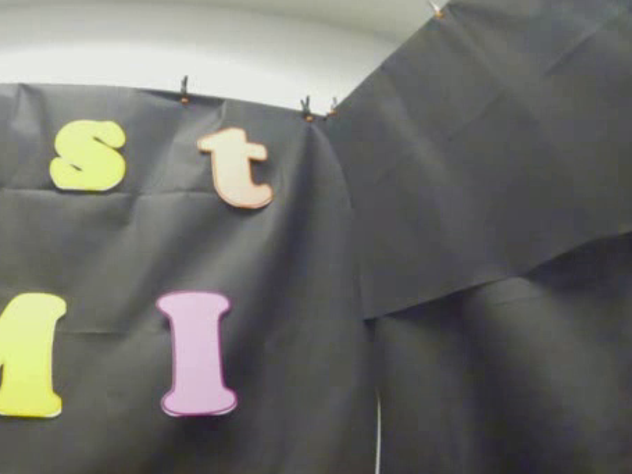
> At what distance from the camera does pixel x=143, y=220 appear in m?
0.99 meters
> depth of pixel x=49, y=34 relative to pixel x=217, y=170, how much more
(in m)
0.39 meters
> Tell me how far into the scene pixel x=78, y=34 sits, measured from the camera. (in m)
1.60 meters
